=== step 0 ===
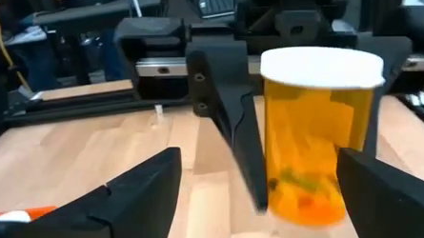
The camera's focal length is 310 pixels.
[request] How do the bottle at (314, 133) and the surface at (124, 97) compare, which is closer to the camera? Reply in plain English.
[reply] The bottle at (314, 133) is nearer.
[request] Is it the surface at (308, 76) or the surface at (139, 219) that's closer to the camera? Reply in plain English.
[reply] The surface at (139, 219), I think.
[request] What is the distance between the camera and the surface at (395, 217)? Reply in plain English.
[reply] 7.4 cm from the camera.
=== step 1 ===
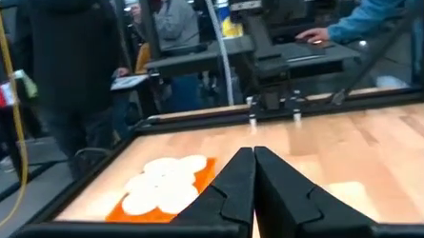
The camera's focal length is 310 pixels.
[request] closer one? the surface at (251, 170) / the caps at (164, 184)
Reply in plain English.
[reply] The surface at (251, 170), I think.
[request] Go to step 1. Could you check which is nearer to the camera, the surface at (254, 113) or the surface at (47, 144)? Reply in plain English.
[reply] The surface at (254, 113) is nearer.
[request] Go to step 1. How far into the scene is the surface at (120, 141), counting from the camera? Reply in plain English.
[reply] I'd say 76.3 cm.
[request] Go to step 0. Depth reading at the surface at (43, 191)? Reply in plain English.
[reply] Close to 42.6 cm.
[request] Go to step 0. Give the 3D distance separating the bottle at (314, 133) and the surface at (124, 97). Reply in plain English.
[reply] That's roughly 54.3 cm.
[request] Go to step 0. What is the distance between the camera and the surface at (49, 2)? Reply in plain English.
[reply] The camera is 91.0 cm from the surface at (49, 2).
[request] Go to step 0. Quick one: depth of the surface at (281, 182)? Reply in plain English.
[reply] Somewhere near 13.2 cm.
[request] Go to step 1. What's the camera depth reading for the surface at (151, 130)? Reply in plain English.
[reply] Its depth is about 80.7 cm.
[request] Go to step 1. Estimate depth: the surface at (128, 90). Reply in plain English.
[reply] Estimated at 190.4 cm.
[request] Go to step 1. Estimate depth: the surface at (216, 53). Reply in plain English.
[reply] Depth: 110.0 cm.
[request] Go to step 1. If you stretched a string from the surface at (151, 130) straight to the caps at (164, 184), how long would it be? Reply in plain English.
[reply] Just about 41.2 cm.
